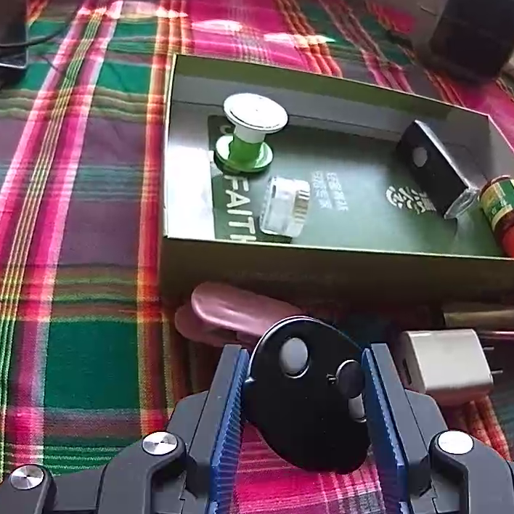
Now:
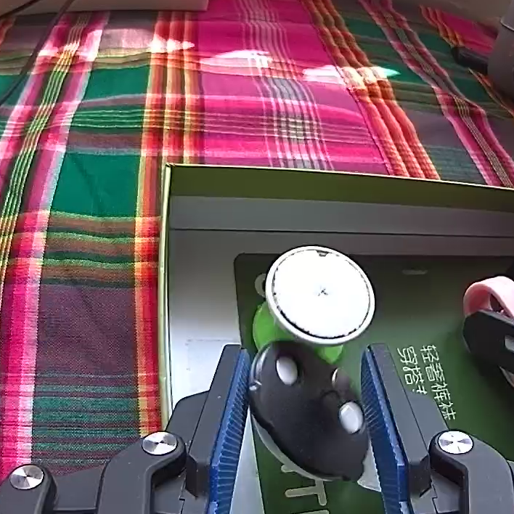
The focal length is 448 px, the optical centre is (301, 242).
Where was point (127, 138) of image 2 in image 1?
[143, 58]
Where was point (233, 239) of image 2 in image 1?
[209, 108]
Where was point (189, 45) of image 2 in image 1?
[184, 14]
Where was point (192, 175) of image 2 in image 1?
[187, 61]
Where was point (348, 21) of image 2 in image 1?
[303, 8]
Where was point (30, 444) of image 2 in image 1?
[70, 191]
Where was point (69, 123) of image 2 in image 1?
[105, 47]
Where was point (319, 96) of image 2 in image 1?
[273, 49]
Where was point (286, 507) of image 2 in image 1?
[228, 230]
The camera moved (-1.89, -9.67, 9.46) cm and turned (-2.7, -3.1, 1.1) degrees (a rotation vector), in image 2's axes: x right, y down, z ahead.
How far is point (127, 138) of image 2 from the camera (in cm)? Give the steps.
In image 1: (143, 58)
Lens distortion: too large to triangulate
Depth by eye ≈ 19.9 cm
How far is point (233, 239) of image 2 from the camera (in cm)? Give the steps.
In image 1: (209, 108)
Lens distortion: too large to triangulate
Depth by eye ≈ 17.8 cm
